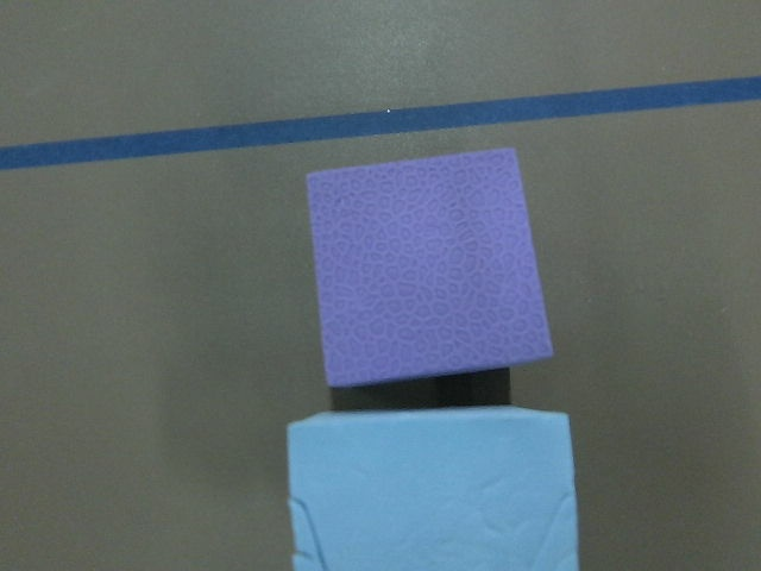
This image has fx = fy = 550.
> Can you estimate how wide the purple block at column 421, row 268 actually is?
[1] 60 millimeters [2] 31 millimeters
1
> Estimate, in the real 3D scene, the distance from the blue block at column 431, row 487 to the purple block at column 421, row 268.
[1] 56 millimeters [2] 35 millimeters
1
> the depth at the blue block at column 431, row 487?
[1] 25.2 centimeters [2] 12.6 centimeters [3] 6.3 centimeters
2
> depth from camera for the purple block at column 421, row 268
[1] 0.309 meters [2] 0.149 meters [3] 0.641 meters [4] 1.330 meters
2
